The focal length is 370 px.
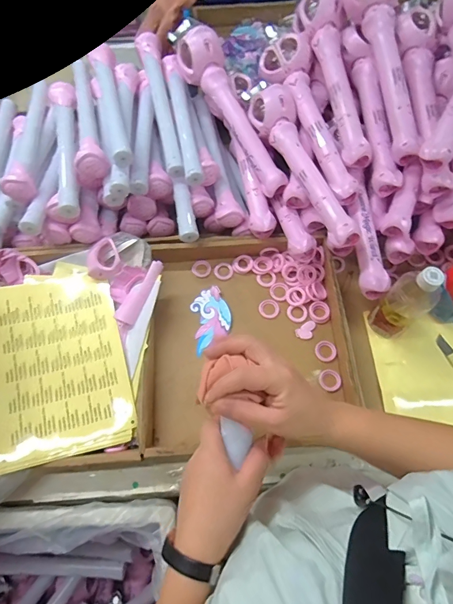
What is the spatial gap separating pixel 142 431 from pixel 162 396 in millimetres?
81

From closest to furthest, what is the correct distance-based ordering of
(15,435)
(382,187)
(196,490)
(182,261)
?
(196,490), (15,435), (382,187), (182,261)

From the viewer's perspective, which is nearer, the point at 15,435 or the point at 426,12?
the point at 15,435

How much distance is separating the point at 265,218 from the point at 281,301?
15.8 cm

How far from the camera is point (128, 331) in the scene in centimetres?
65.2

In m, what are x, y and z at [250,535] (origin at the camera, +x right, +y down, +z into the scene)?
(0.020, 0.188, 0.299)

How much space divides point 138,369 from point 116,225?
0.304 metres

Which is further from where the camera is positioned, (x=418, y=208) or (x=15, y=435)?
(x=418, y=208)

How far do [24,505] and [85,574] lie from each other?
0.245m

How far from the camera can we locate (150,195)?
697 millimetres

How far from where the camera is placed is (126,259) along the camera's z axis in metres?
0.694

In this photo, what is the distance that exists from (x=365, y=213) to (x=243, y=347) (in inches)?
16.26

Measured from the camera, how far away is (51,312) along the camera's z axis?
2.165ft

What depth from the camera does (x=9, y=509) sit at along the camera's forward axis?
0.570m

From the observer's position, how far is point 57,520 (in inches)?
22.00

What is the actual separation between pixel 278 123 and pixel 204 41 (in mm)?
196

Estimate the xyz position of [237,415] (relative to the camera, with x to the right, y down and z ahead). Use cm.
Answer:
(1.0, 10.3, 33.5)

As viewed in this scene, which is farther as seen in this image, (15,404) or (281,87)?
(281,87)

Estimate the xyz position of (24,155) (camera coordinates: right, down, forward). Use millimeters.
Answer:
(-367, -265, 676)

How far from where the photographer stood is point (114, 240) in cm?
68.5

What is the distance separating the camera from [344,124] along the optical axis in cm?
64.6

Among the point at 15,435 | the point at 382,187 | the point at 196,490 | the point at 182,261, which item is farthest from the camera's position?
the point at 182,261

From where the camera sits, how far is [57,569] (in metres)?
0.702
